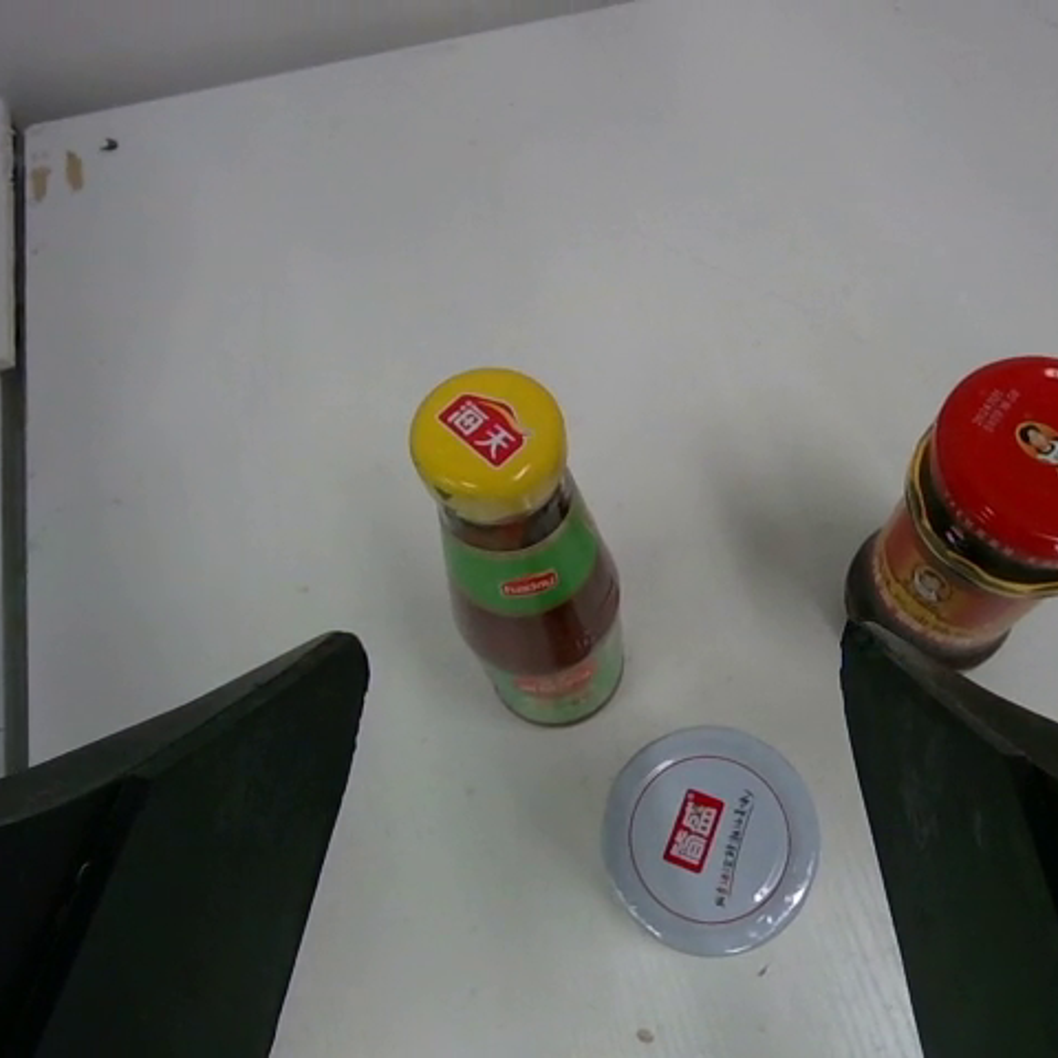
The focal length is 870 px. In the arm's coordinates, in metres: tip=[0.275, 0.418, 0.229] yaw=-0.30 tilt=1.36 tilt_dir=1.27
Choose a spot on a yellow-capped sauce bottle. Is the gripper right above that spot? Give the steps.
Yellow-capped sauce bottle: at (532, 574)
Spot straight below the gripper: (608, 783)
Offset right in the picture ≈ -0.018 m
Offset up in the picture ≈ 0.039 m
Picture right, in the arm's axes = (cos(yaw), sin(yaw)) = (cos(-0.30), sin(-0.30)) = (0.955, -0.296)
Picture up, in the arm's axes = (-sin(yaw), cos(yaw)) = (0.296, 0.955)
Move = offset right × picture right + offset up × picture up = -0.018 × (0.955, -0.296) + 0.039 × (0.296, 0.955) = (-0.006, 0.043) m
New position = tip + move = (0.275, 0.418) + (-0.006, 0.043) = (0.269, 0.461) m
Length of the move = √((-0.006)² + 0.043²) = 0.043 m
Lined up (within 0.02 m)? 0.043 ≥ 0.02, so no
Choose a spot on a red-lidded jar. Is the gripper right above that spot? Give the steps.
Red-lidded jar: at (1041, 463)
Spot straight below the gripper: (608, 783)
Offset right in the picture ≈ 0.120 m
Offset up in the picture ≈ 0.076 m
Picture right, in the arm's axes = (cos(yaw), sin(yaw)) = (cos(-0.30), sin(-0.30)) = (0.955, -0.296)
Picture up, in the arm's axes = (-sin(yaw), cos(yaw)) = (0.296, 0.955)
Move = offset right × picture right + offset up × picture up = 0.120 × (0.955, -0.296) + 0.076 × (0.296, 0.955) = (0.137, 0.037) m
New position = tip + move = (0.275, 0.418) + (0.137, 0.037) = (0.412, 0.455) m
Length of the move = √(0.137² + 0.037²) = 0.142 m
Lined up (within 0.02 m)? 0.142 ≥ 0.02, so no
